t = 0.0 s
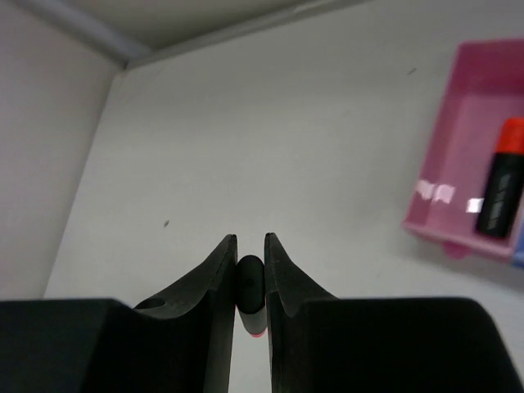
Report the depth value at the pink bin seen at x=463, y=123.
30.8 centimetres or so.

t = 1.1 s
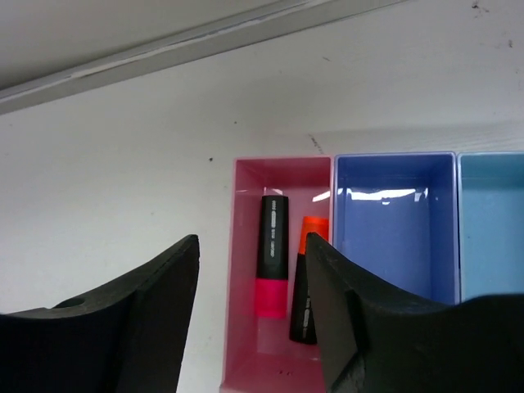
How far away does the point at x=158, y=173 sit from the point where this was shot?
I'd estimate 34.4 centimetres.

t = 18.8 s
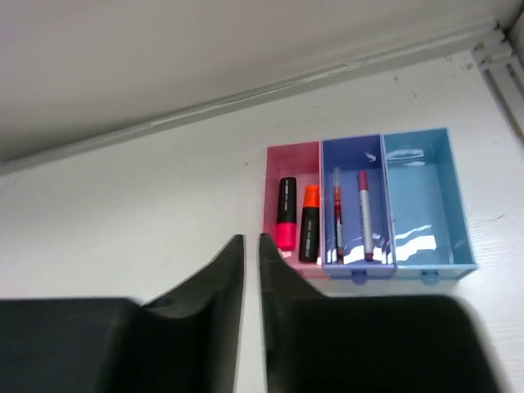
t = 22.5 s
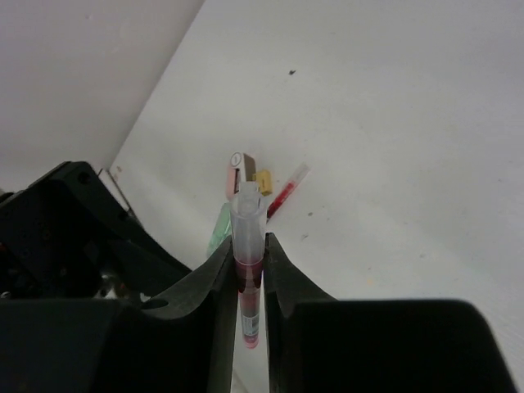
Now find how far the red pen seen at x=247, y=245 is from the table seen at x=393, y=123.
It's about 28.6 centimetres.

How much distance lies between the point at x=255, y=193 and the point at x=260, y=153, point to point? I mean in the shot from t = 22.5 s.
Roughly 34.8 centimetres.

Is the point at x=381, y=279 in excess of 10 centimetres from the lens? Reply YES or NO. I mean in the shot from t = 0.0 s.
YES

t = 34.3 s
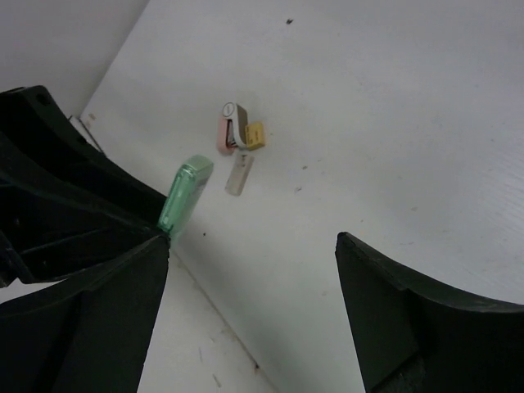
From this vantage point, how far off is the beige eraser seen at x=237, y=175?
Estimated at 41.9 centimetres.

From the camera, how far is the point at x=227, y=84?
Depth: 47.9 centimetres.

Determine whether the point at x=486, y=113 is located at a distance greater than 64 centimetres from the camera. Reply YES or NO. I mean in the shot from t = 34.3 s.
NO

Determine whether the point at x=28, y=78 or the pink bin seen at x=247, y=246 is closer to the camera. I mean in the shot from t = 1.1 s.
Should be the pink bin seen at x=247, y=246.

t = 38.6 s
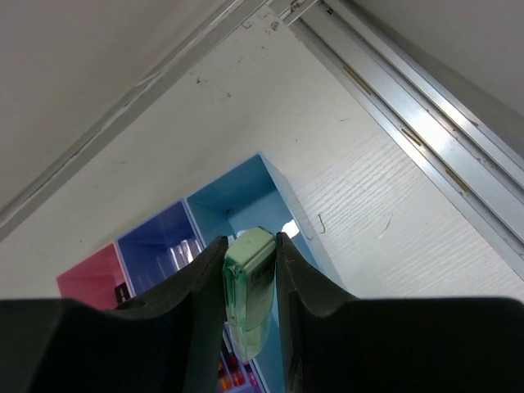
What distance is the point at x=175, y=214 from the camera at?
Roughly 27.5 centimetres.

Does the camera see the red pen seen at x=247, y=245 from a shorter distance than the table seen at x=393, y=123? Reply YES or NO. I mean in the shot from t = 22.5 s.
YES

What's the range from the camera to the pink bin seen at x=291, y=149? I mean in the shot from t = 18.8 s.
The pink bin seen at x=291, y=149 sits about 43.4 centimetres away.

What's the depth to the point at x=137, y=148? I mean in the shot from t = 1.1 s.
35.7 centimetres or so.

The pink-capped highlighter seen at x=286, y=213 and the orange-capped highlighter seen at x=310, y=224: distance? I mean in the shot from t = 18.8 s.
I get 3.8 centimetres.

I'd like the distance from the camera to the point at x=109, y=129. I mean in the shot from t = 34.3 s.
Roughly 62.3 centimetres.

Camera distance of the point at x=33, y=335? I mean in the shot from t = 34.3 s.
Roughly 6.2 centimetres from the viewpoint.

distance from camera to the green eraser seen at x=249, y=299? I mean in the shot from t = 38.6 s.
Roughly 12.6 centimetres from the viewpoint.

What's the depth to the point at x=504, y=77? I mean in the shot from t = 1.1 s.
About 26.0 centimetres.

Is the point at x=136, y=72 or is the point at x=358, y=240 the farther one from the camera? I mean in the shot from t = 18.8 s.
I think the point at x=136, y=72.

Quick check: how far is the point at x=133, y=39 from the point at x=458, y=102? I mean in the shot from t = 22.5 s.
63.6 centimetres or so.

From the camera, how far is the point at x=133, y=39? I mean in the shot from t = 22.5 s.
67.3 centimetres from the camera.

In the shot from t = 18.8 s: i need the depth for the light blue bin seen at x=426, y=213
The depth is 40.6 centimetres.

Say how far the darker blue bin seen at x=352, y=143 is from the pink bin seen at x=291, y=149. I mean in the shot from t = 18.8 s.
It's about 8.0 centimetres.

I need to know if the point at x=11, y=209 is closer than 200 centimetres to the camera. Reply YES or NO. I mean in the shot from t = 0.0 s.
YES

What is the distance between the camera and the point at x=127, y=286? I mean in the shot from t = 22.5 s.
21.4 centimetres.

